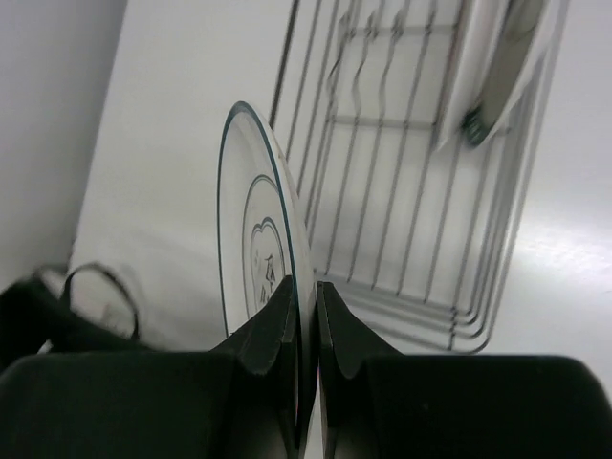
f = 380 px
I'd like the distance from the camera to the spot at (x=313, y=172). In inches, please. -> 19.3 inches from the camera.
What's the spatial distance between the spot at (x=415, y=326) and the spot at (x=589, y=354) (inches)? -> Around 6.4 inches, point to point.
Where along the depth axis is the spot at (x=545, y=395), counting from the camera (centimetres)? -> 3.1 centimetres from the camera.
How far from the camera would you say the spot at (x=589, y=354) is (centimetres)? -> About 35.3 centimetres.
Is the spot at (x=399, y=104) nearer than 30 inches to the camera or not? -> Yes
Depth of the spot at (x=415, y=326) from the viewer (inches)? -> It's about 16.8 inches away.
